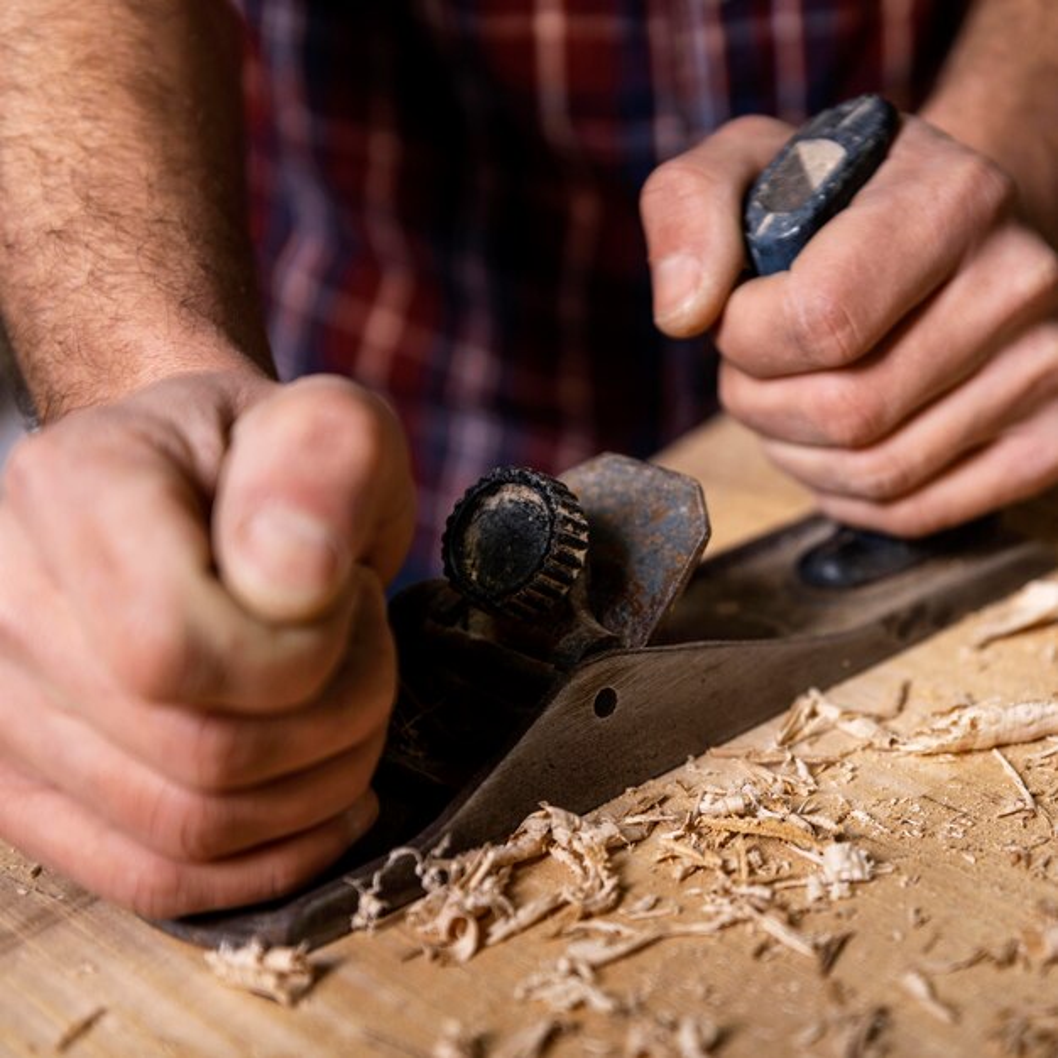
1. Depth order question: does the hand plane at (629, 617) come after the spot at pixel (567, 71) going away from the camera? Return a boolean.
False
2. Not the pixel distance, the real one: how far is the hand plane at (629, 617) from the spot at pixel (567, 71)?
21.4 centimeters.
3. Give the depth of the spot at pixel (609, 788) relative to the camera.
41.9 centimeters.
4. Which one is farther, camera-wise: the spot at pixel (1053, 347) or the spot at pixel (299, 521)?
The spot at pixel (1053, 347).
